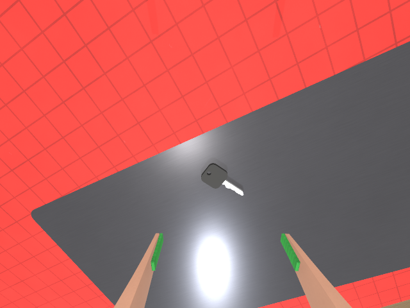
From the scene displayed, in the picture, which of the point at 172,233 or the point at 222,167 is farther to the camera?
the point at 172,233

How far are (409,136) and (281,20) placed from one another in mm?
152

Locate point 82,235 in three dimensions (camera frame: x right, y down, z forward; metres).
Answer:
(-0.138, 0.092, 0.204)

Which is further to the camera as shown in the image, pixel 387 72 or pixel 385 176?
pixel 385 176

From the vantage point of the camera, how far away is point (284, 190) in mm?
180

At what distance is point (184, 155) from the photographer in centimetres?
16.9

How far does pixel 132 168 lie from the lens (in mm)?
175

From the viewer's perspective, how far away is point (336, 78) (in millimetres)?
145

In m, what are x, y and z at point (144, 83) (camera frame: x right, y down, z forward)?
(-0.050, -0.058, 0.148)

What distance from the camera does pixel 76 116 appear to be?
15.9 centimetres

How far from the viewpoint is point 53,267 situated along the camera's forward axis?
22.3 cm

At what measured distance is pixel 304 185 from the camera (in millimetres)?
178

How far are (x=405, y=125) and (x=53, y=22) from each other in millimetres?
296

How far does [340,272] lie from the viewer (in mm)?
217

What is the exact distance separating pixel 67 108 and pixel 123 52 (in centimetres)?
7.0

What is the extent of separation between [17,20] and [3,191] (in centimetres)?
16.2
